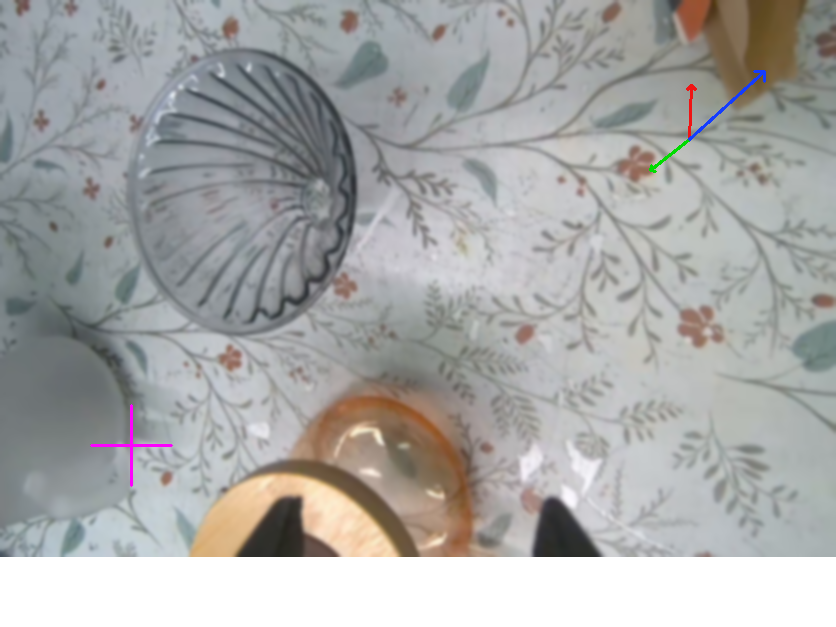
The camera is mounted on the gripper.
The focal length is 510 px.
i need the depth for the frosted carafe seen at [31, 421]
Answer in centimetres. ~28.1 cm
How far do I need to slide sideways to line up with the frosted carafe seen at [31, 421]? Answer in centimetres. Left: 21.1 cm
